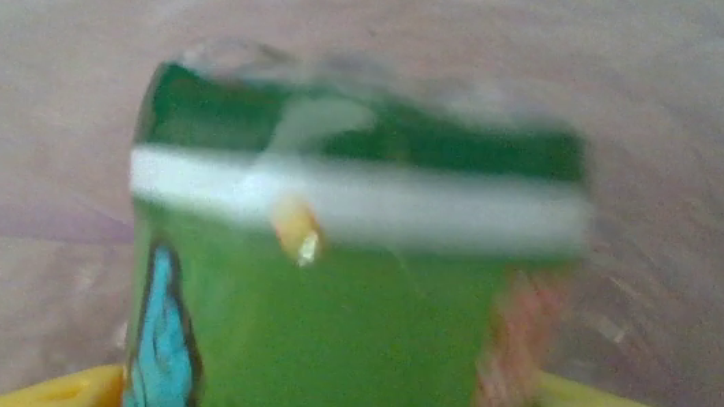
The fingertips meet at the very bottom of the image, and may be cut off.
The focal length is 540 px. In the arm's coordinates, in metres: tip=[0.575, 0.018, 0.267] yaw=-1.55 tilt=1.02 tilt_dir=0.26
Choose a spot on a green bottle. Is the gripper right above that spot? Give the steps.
Green bottle: at (350, 353)
Going straight down, the gripper lands at: (313, 394)
Gap right in the image ≈ 0.018 m
Gap up in the image ≈ -0.001 m
Image right, in the arm's axes = (cos(yaw), sin(yaw)) = (cos(-1.55), sin(-1.55)) = (0.021, -1.000)
Image up, in the arm's axes = (-sin(yaw), cos(yaw)) = (1.000, 0.021)
Move = gap right · image right + gap up · image up = 0.018 · (0.021, -1.000) + (-0.001) · (1.000, 0.021) = (-0.001, -0.018) m
Target = tip + move = (0.575, 0.018) + (-0.001, -0.018) = (0.574, 0.000) m
Length of the move = √((-0.001)² + (-0.018)²) = 0.018 m
Lined up (within 0.02 m)? 0.018 < 0.02, so yes
